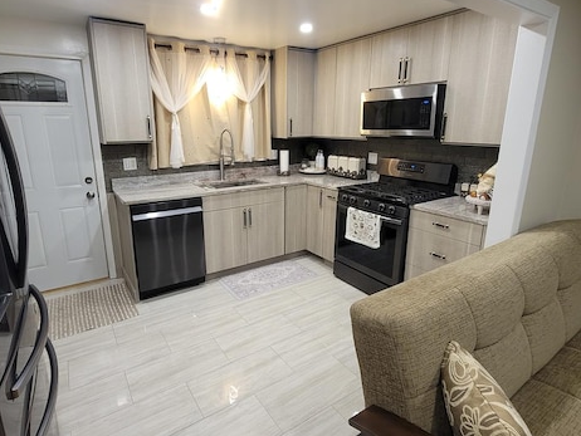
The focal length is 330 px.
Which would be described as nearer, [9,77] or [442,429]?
[442,429]

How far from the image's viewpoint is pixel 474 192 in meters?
2.52

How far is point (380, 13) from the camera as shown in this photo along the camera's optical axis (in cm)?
256

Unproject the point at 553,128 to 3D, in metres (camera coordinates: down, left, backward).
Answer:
(-0.56, -1.63, -2.14)

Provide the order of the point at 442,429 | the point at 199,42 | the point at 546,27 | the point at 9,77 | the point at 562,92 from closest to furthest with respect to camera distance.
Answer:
the point at 442,429
the point at 546,27
the point at 562,92
the point at 9,77
the point at 199,42

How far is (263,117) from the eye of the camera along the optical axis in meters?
3.87

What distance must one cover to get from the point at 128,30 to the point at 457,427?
333cm

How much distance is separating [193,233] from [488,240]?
7.79 feet

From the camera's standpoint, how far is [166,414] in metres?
1.85

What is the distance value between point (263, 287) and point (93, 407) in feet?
5.63

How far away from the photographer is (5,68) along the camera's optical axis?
8.25ft

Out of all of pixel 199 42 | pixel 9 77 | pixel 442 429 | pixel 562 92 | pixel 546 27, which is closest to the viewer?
pixel 442 429

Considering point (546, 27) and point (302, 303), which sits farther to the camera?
point (302, 303)

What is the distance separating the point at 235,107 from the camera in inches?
144

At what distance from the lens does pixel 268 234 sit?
143 inches

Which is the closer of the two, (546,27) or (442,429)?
(442,429)

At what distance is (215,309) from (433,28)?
2947 mm

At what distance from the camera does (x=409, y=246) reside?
9.09ft

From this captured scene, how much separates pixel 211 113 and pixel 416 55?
207 cm

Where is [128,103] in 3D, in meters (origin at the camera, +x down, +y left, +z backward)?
(-1.03, 1.46, -2.82)

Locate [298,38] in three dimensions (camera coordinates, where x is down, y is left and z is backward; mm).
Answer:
(-1804, -69, -3229)

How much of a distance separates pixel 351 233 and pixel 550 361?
1.71m

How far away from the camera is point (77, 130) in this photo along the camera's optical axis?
2.90m
